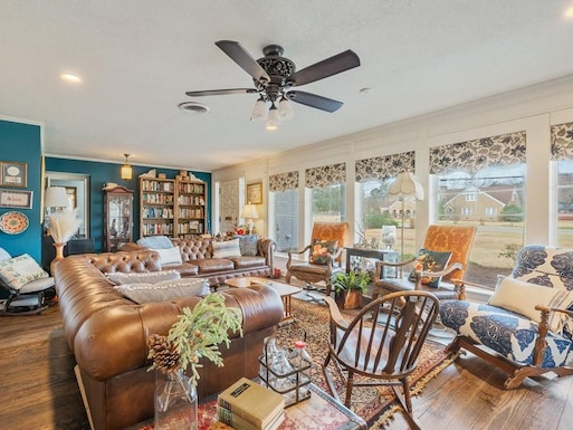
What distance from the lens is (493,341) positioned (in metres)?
2.25

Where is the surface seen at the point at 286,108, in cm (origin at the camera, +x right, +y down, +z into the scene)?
(-1, -82, 230)

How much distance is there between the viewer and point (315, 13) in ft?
6.24

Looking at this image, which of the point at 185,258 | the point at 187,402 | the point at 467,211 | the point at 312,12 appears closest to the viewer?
the point at 187,402

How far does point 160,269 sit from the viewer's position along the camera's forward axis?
3.82m

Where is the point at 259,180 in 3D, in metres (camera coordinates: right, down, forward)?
(-0.62, -0.77, 6.64)

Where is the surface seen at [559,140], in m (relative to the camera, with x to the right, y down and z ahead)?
(2.62, -0.72, 3.04)

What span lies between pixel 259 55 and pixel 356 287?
9.43ft

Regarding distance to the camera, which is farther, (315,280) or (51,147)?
(51,147)

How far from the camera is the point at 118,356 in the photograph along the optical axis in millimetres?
1060

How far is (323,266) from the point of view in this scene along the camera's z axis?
440 cm

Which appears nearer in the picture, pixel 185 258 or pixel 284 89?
pixel 284 89

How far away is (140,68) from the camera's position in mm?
2512

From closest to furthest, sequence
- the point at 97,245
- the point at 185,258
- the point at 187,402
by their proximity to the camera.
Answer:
the point at 187,402 < the point at 185,258 < the point at 97,245

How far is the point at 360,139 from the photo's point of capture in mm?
4707

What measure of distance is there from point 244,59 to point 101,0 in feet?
2.91

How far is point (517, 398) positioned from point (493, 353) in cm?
61

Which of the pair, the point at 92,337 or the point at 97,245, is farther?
the point at 97,245

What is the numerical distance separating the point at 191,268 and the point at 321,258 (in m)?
1.98

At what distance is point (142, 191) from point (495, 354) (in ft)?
22.5

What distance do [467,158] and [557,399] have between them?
2489 millimetres

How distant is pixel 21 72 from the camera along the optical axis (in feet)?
8.21

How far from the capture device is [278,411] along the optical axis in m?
1.06
